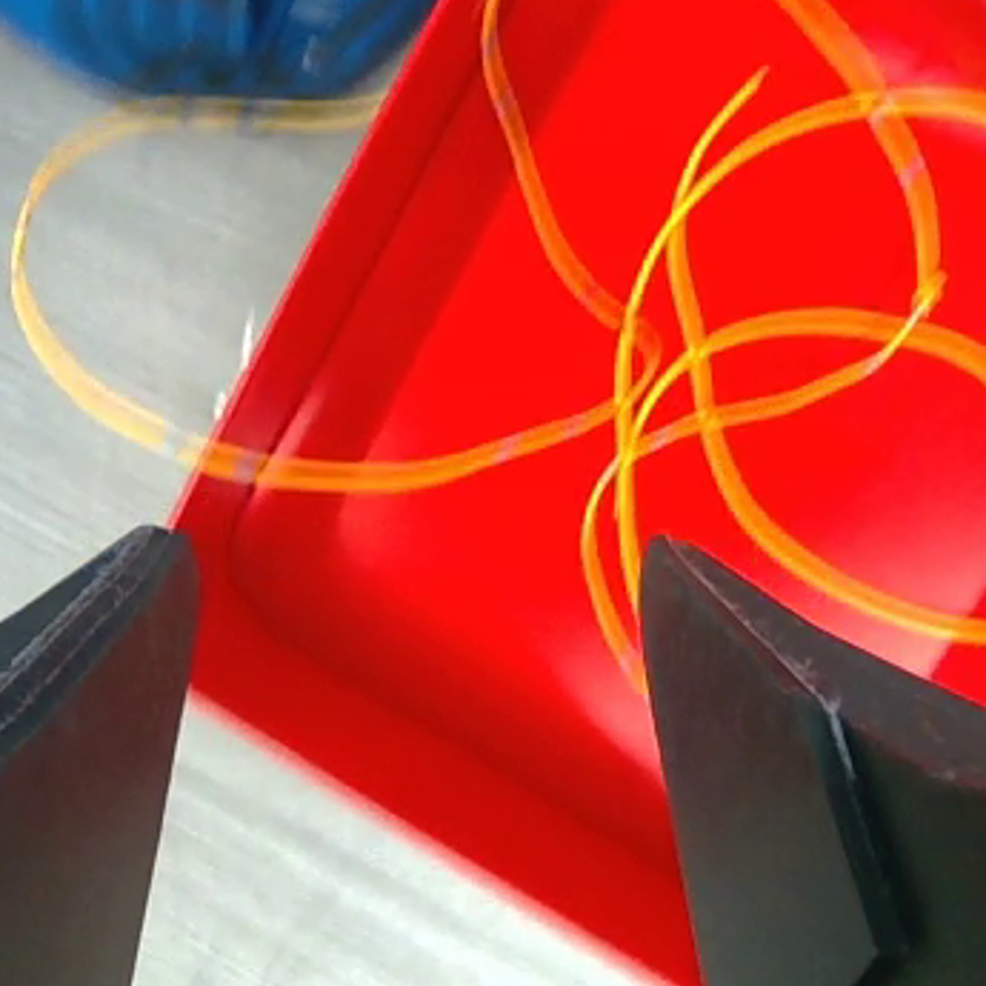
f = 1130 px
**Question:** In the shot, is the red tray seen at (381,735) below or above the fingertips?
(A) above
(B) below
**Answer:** B

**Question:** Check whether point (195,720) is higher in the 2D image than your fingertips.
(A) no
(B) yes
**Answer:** A

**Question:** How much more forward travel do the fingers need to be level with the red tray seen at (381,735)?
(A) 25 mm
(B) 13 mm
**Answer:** A

